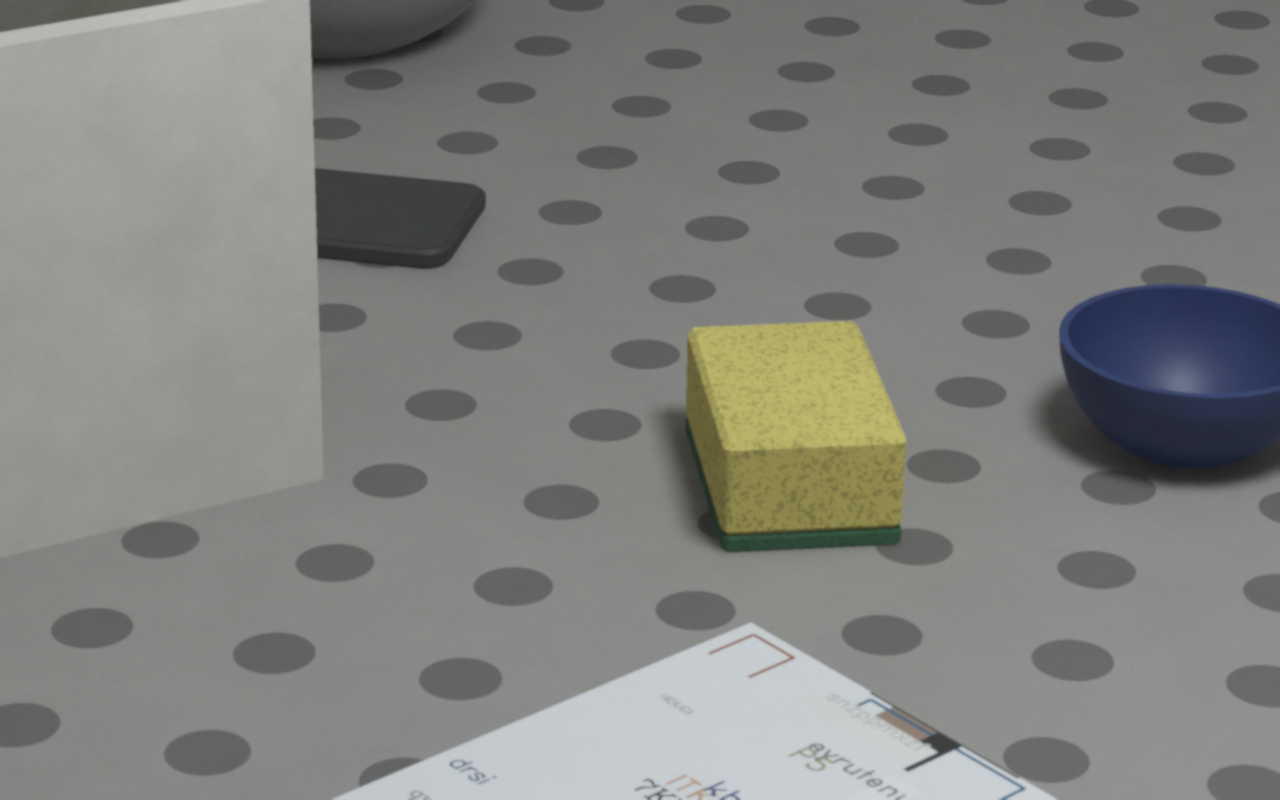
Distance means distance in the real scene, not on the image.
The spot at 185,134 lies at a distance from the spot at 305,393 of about 10.5 centimetres.
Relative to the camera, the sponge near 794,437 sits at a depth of 111.3 centimetres.
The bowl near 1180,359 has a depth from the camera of 122.5 centimetres.
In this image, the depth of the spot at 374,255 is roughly 132.2 centimetres.
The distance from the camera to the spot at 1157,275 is 132.6 centimetres.
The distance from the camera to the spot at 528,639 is 107.4 centimetres.
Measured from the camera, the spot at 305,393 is 115.1 centimetres away.
